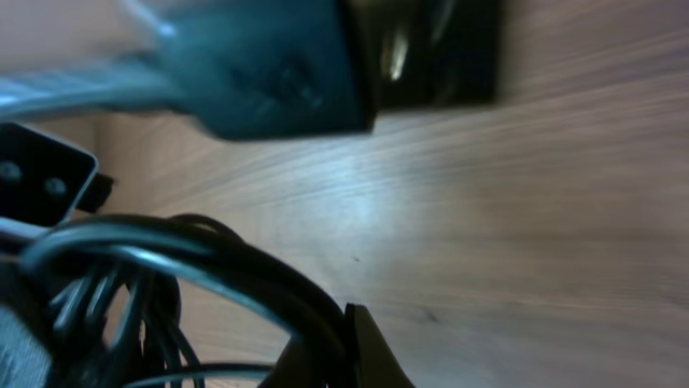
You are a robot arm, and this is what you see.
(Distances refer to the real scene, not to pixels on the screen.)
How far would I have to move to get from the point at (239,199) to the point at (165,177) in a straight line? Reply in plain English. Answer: Straight line: 226 millimeters.
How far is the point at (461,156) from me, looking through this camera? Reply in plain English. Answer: Approximately 286 millimeters.
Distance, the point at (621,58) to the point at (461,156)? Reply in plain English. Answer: They're about 119 millimeters apart.
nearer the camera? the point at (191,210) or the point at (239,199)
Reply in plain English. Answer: Looks like the point at (239,199).
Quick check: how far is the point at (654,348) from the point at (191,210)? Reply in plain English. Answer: Around 552 millimeters.
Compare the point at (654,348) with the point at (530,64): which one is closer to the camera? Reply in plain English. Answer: Pretty sure it's the point at (654,348).
